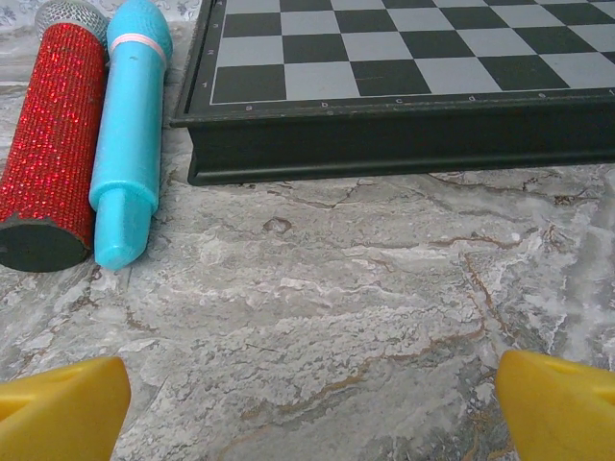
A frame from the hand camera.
<question>whats the distance to the red glitter microphone near [45, 211] from the gripper fingers</question>
<answer>0.141 m</answer>
<question>Lining up with the blue tube near [125, 189] — what's the left/right and up/down move for the gripper?</question>
<answer>Left: 0.089 m and up: 0.013 m</answer>
<question>Given the gripper's current pointing direction, how far ahead of the fingertips is the blue tube near [125, 189]?</question>
<answer>0.102 m</answer>
